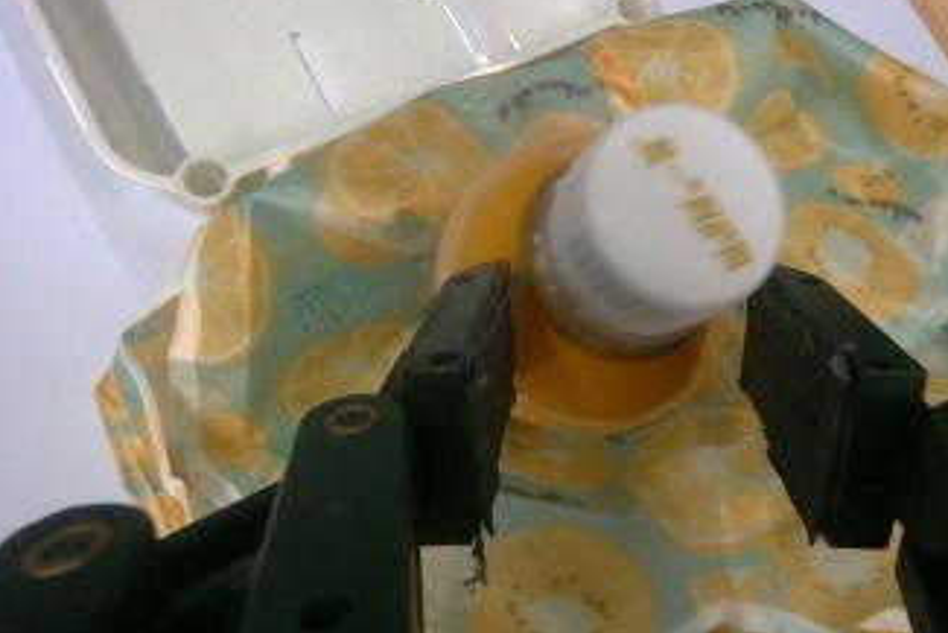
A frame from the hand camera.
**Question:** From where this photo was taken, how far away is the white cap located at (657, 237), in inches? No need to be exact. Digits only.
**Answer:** 3

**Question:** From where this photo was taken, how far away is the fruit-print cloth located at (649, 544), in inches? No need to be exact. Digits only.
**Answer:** 7

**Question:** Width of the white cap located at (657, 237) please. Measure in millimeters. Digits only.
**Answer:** 33

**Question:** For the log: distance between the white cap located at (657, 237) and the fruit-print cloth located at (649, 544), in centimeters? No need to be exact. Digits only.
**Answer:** 12

